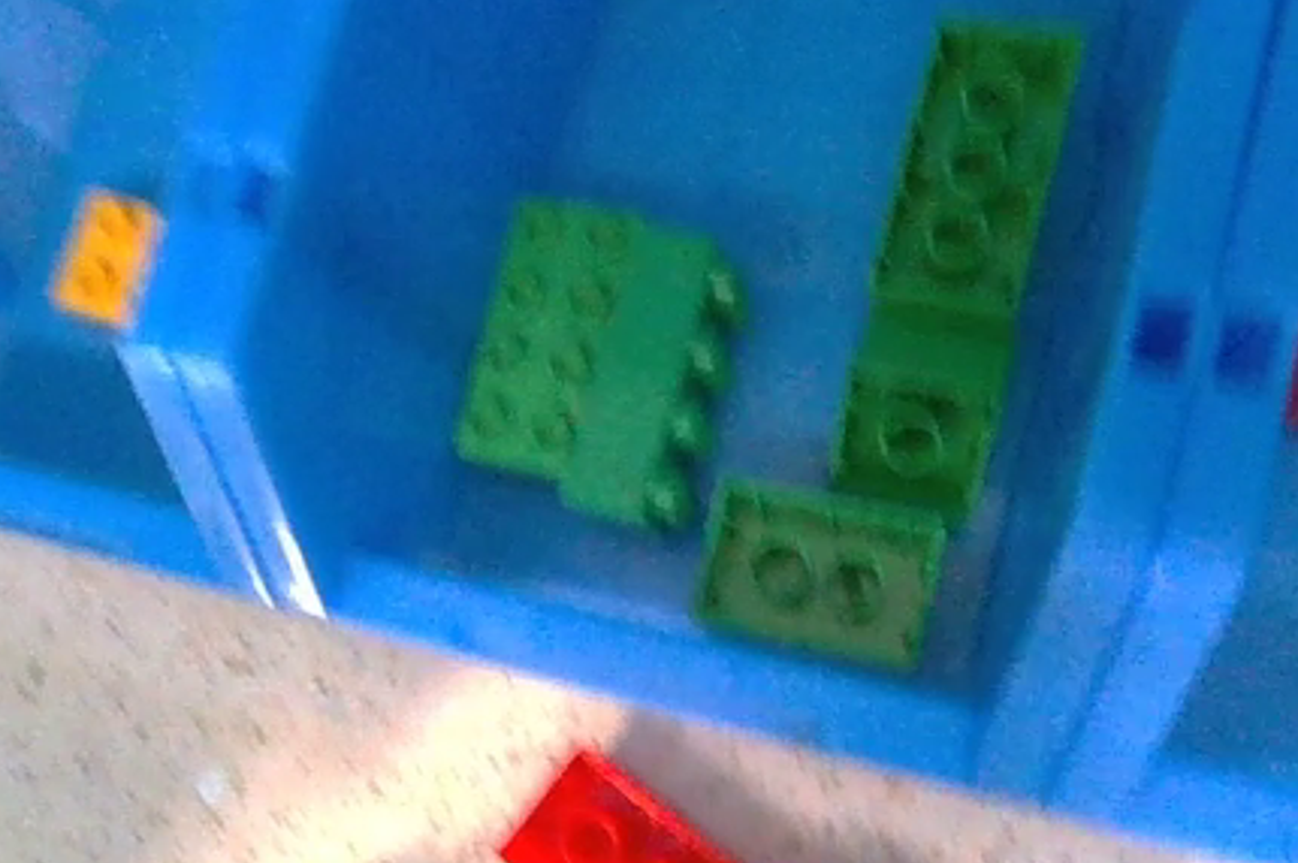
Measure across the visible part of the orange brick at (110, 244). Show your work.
Physical span ≈ 3.4 cm
Opposite edges: (86, 318), (126, 197)
Apparent span = √((126 − 86)² + (318 − 197)²) = 127 px
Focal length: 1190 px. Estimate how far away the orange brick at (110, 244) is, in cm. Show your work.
Distance from the camera = focal length × physical span / apparent span = 1190 × 3.4 / 127 = 31.9 cm
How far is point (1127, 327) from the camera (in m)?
0.158
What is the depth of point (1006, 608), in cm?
21.3
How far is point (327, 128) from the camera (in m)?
0.203
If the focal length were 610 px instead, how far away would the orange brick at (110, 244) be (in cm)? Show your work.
Distance from the camera = focal length × physical span / apparent span = 610 × 3.4 / 127 = 16.3 cm
